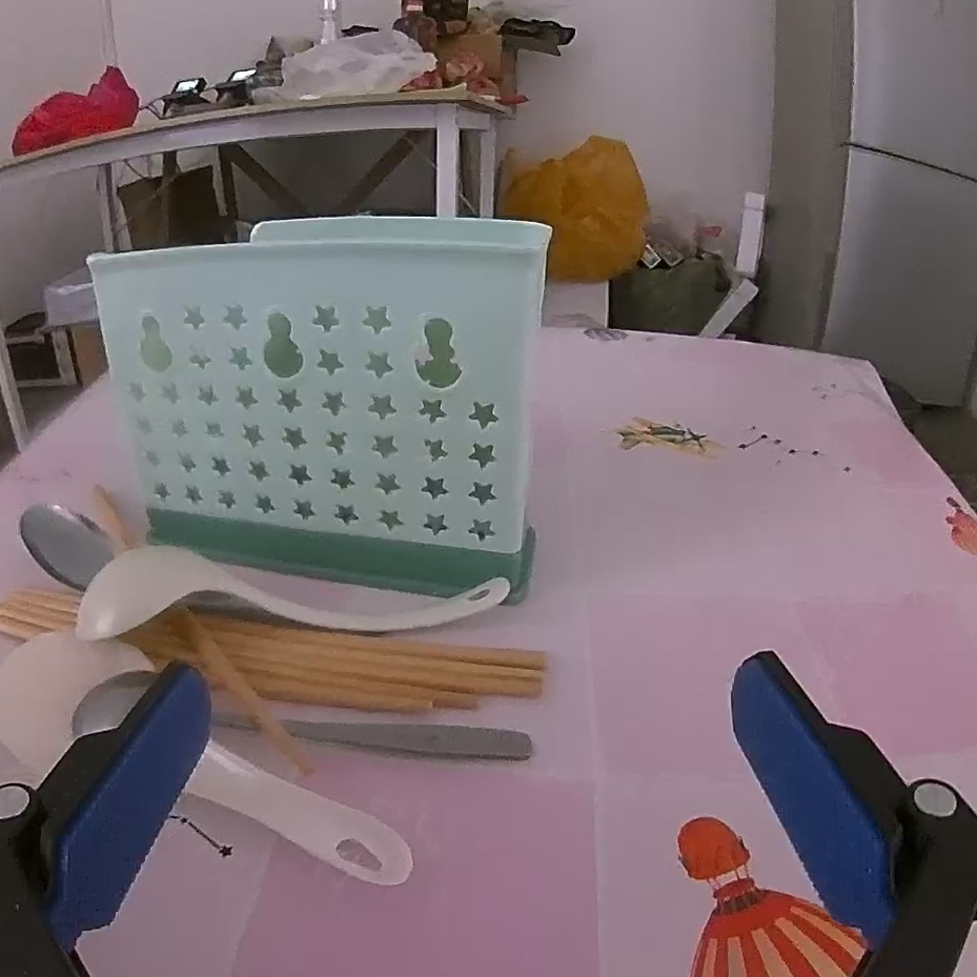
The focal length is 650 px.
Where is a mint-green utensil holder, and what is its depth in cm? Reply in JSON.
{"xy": [321, 414], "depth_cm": 23.7}
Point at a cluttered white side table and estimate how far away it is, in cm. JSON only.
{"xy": [284, 123], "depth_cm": 89.7}
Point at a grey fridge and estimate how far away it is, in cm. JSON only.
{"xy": [894, 130], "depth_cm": 123.6}
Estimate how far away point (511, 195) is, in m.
1.69
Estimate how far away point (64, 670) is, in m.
0.21
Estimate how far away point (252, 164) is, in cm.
178.0
